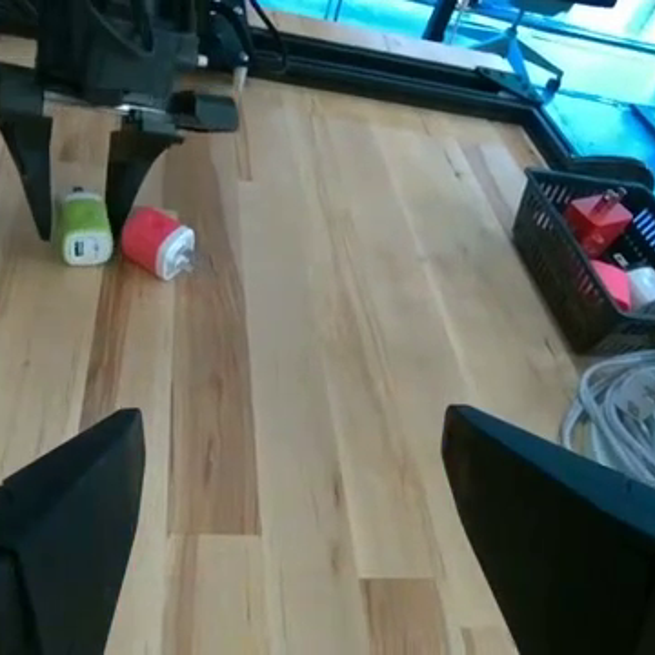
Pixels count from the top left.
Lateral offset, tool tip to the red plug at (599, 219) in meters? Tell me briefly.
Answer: 0.237 meters right, approximately.
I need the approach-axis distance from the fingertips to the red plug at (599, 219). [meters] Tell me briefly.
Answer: Approximately 0.320 meters.
